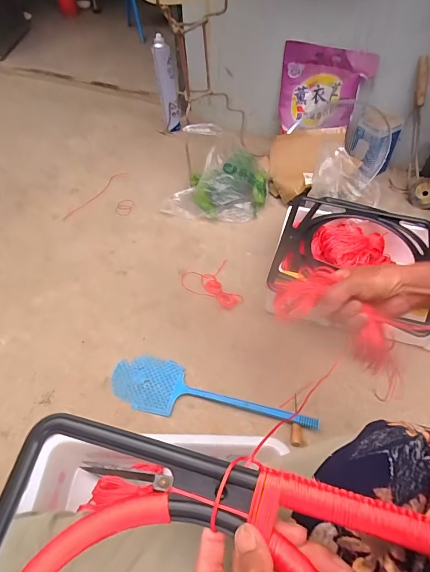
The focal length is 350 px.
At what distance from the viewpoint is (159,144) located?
4.668 ft

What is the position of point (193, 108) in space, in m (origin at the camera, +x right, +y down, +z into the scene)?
(-0.091, -0.762, 1.485)

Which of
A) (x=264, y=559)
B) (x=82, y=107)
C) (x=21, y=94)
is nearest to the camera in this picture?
(x=264, y=559)

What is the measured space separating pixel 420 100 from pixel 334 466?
114.2 centimetres

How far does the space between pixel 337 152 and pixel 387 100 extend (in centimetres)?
28.8

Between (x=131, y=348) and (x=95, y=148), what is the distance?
88.6 centimetres

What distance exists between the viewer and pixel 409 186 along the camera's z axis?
3.803 ft

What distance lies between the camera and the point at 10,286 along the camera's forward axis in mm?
954

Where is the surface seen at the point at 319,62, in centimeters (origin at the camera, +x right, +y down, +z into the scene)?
(33.0, -70.8, 109.8)

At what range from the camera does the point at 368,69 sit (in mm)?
1087

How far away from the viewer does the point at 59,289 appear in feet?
3.055

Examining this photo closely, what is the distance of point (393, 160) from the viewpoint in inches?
49.31

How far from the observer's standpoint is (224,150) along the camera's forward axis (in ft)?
3.597

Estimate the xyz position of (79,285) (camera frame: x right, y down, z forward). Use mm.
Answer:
(-366, -2, 937)

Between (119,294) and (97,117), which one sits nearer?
(119,294)

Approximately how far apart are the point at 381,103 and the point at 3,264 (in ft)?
4.201

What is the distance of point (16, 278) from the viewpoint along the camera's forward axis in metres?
0.976

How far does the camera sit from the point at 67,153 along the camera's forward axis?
135.2cm

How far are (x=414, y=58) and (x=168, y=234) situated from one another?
0.873 metres

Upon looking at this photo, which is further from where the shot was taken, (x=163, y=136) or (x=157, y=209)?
(x=163, y=136)

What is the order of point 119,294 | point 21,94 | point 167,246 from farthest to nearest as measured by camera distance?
point 21,94 → point 167,246 → point 119,294

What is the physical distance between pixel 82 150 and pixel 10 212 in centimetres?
36.4

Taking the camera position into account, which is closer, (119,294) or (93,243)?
(119,294)
